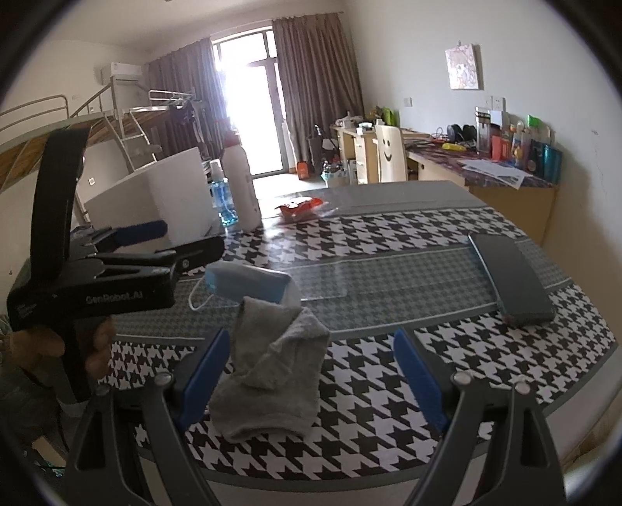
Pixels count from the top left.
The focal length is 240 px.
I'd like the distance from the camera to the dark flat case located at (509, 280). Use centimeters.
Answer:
around 20 cm
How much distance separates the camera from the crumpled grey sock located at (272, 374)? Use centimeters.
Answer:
around 15 cm
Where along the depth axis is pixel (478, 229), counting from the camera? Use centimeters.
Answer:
around 32 cm
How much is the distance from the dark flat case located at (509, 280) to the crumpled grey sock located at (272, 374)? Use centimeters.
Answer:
around 26 cm
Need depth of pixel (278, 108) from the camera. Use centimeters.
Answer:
around 322 cm
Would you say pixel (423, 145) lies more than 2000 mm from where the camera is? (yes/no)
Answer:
no
